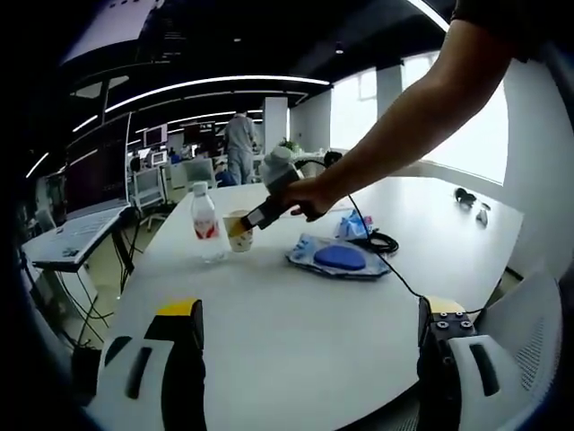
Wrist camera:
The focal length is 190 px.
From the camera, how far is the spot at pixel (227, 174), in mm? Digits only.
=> 2368
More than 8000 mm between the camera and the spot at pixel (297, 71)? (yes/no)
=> no
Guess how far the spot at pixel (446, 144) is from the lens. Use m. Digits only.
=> 1.898
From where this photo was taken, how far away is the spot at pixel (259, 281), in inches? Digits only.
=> 13.3
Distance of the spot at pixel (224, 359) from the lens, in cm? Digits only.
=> 18.3
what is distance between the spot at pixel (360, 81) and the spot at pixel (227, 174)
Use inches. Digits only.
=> 130.3
